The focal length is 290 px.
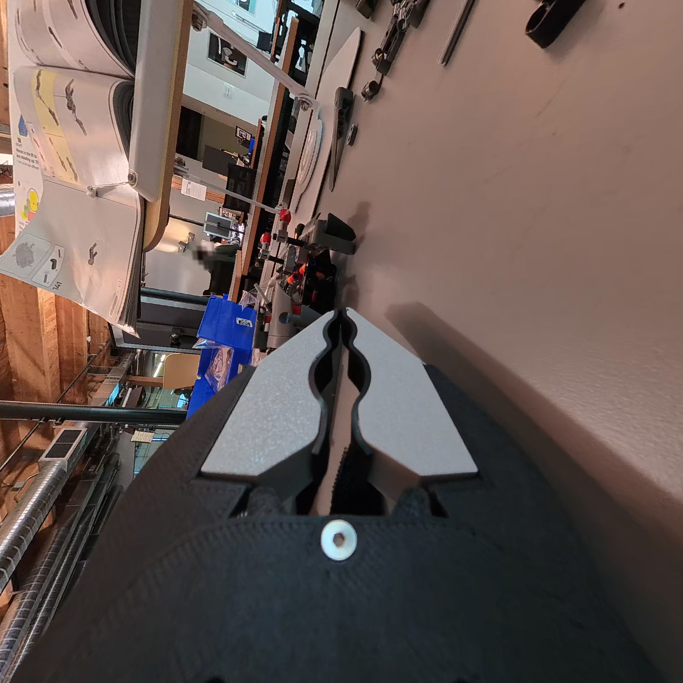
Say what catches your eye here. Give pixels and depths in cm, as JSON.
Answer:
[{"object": "blue bin", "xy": [225, 325], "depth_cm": 51.5}, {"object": "brown table", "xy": [517, 221], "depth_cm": 9.1}]

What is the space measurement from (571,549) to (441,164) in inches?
5.63

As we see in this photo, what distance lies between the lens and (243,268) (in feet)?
5.646

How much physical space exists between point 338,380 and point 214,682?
16.1 cm

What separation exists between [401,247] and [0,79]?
5.211 meters

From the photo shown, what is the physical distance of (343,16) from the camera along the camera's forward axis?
359mm

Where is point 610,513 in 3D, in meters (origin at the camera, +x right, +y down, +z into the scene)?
(0.057, 0.036, 0.060)

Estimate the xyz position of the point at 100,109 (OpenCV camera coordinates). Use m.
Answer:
(-0.223, -0.215, 0.266)

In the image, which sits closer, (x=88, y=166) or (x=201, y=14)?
(x=201, y=14)

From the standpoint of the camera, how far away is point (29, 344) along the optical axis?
161.47 inches

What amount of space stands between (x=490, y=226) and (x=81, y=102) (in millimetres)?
396

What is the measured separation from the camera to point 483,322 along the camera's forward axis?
0.319 feet

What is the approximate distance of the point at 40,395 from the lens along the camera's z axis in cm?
451.1

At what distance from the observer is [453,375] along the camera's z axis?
10.5 centimetres

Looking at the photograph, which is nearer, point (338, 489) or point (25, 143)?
point (338, 489)

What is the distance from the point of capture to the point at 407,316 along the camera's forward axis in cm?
13.7

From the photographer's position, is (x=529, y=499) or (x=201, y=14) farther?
(x=201, y=14)

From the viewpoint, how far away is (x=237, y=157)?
385.9cm
